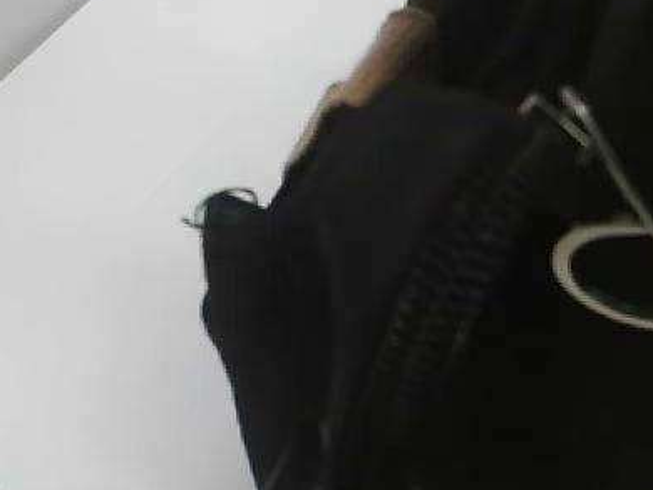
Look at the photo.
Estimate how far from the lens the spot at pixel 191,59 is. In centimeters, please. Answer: 47.3 cm.
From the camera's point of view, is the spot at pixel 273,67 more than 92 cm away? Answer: Nope.
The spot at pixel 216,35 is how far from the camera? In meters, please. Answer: 0.482 m.
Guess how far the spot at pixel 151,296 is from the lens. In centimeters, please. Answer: 36.7 cm.
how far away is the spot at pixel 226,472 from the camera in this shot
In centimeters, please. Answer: 30.4 cm.
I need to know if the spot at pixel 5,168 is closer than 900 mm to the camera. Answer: Yep.
